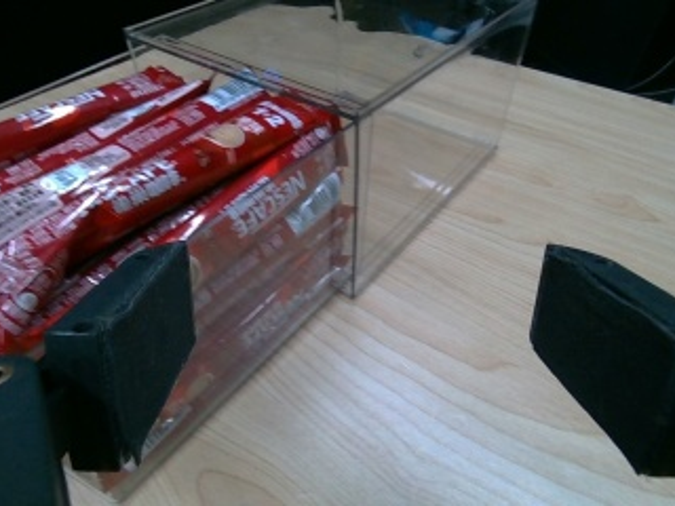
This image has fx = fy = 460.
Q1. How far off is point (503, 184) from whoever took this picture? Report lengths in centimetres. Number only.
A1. 32.5

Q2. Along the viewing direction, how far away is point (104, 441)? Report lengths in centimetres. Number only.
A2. 6.6

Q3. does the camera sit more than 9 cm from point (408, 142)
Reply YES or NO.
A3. YES.

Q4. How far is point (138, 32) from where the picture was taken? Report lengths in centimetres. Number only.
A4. 24.1

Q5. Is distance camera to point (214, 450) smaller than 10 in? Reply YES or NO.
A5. YES.

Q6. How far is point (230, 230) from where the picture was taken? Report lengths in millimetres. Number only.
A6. 158

